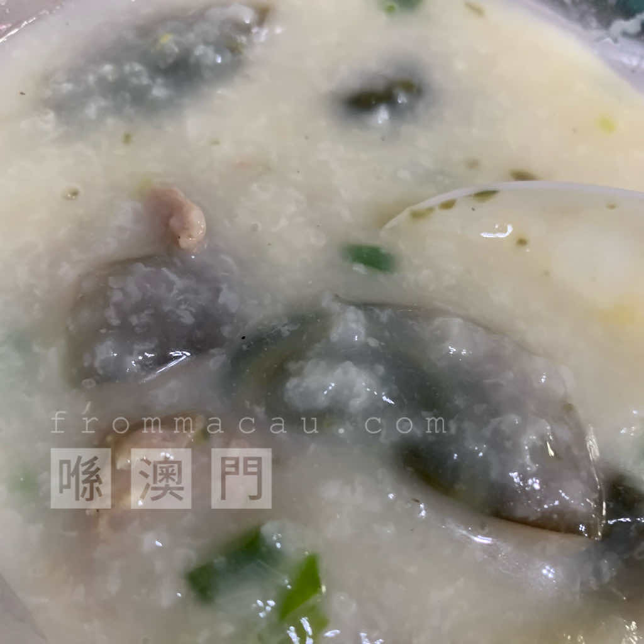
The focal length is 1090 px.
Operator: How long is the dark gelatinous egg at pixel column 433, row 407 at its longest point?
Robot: The estimate for the length of the dark gelatinous egg at pixel column 433, row 407 is 43 millimetres.
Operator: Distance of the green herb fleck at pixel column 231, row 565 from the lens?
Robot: The green herb fleck at pixel column 231, row 565 has a depth from the camera of 118 millimetres.
